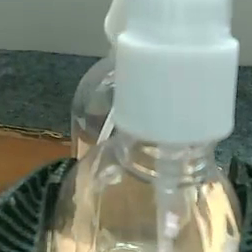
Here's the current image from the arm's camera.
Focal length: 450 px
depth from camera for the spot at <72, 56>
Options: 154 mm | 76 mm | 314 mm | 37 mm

314 mm

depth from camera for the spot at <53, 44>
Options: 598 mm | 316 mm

316 mm

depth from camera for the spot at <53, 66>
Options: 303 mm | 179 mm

303 mm

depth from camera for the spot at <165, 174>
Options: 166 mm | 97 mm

97 mm

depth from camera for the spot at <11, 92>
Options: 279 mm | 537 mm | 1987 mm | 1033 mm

279 mm

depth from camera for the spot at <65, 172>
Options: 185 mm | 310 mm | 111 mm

111 mm

